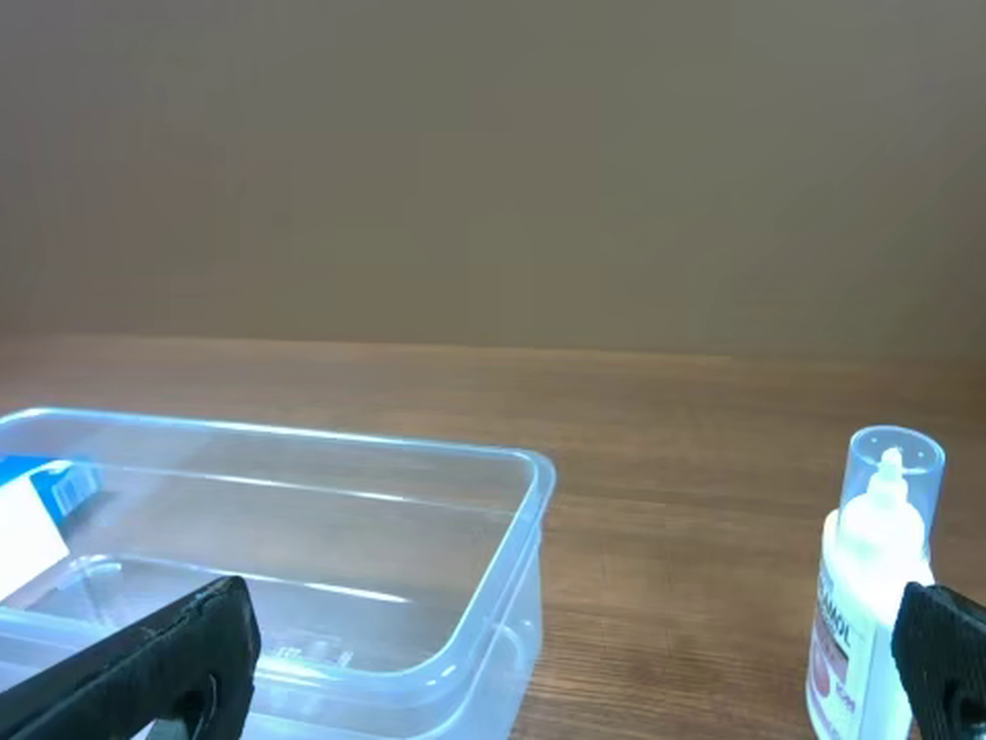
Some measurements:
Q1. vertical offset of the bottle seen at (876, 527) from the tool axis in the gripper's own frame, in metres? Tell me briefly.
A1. It's 0.071 metres down in the gripper's frame.

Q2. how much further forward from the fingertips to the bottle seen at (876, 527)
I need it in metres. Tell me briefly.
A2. Roughly 0.111 metres ahead of the tips.

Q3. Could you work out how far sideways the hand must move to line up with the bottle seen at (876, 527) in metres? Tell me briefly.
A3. Estimate: 0.095 metres right.

